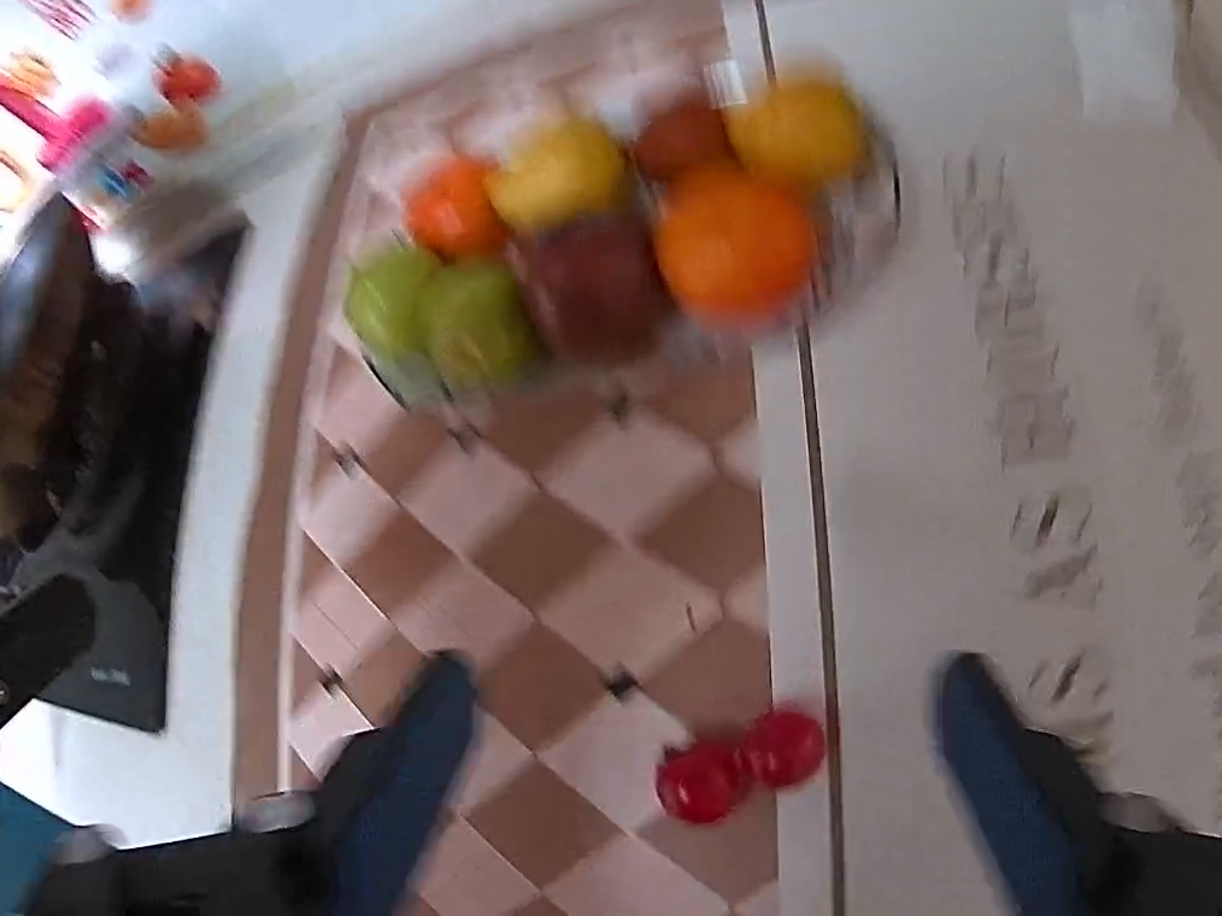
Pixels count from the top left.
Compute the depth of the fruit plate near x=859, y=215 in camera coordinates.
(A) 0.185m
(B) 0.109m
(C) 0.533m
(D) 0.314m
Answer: (D)
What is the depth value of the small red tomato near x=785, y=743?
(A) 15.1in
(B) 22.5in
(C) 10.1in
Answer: (C)
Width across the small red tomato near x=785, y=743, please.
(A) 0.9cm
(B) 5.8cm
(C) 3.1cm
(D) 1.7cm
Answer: (C)
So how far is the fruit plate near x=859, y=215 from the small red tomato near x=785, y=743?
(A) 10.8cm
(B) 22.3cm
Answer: (B)
